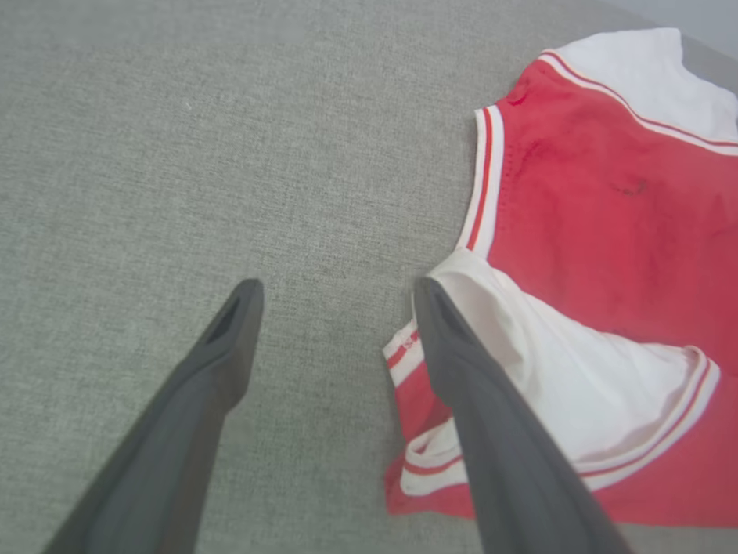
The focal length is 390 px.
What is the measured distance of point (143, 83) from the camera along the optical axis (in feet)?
0.60

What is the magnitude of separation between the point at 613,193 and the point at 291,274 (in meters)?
0.18

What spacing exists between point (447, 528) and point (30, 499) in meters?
0.16

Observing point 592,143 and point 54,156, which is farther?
point 592,143

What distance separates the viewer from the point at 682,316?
0.21 metres

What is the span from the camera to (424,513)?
0.16 metres

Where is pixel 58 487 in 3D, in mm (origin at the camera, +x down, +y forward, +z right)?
(75, 130, -110)

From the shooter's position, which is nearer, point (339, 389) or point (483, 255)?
point (339, 389)

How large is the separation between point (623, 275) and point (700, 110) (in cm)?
17.0

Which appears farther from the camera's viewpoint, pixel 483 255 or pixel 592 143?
pixel 592 143

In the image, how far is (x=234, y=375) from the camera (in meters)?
0.08

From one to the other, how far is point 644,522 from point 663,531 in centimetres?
2.8

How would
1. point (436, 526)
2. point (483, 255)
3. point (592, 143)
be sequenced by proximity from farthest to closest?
point (592, 143) > point (483, 255) > point (436, 526)

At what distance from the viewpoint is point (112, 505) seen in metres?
0.05

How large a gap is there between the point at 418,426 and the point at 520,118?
0.567 feet

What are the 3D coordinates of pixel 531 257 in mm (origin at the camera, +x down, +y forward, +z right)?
(-10, 197, 81)

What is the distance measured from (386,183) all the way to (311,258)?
57 millimetres

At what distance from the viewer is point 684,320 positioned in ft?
0.69

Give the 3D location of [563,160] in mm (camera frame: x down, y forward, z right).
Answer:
(-65, 215, 108)

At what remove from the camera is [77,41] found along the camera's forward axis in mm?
187

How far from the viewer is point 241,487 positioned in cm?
14.4

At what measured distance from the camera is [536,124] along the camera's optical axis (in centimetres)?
21.5

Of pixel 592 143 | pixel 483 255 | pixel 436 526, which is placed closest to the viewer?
pixel 436 526
